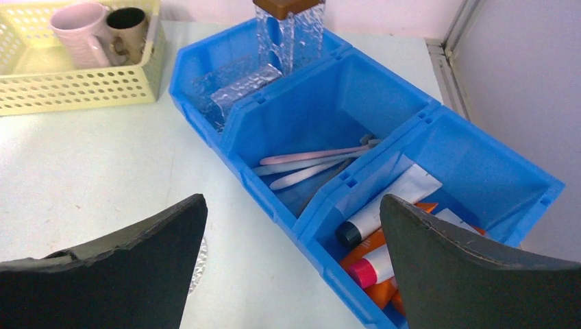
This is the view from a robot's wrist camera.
Horizontal alignment with the blue bin at [499, 192] requires moving which way, left or right? -> right
Project the fingertip-to-blue bin at [499, 192] vector onto the approach axis: how long is it, in cm? -> 11.8 cm
